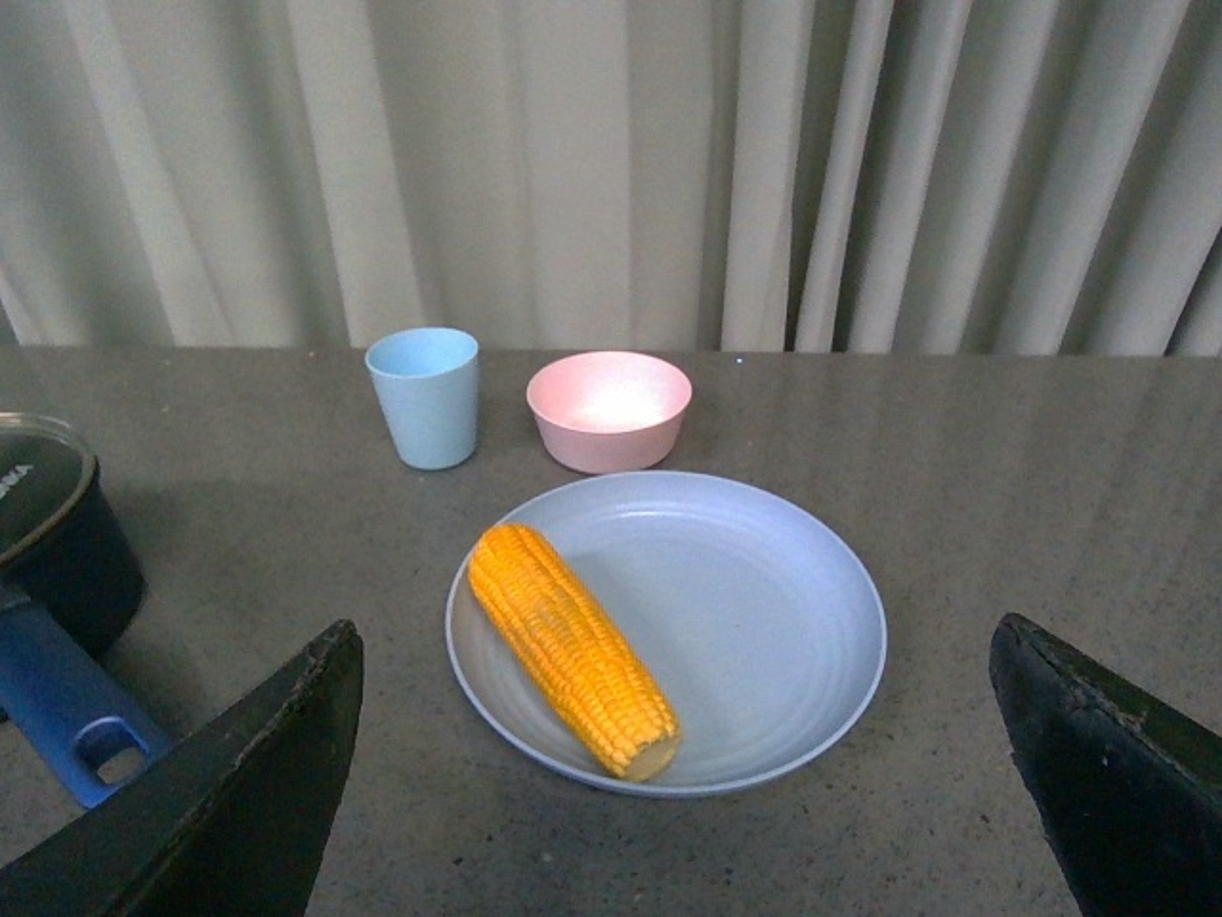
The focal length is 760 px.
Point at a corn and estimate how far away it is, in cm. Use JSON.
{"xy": [562, 635], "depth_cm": 35.1}
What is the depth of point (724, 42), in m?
0.586
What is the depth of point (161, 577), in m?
0.457
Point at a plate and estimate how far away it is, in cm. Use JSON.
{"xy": [745, 602], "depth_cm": 43.0}
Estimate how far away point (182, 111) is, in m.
0.600
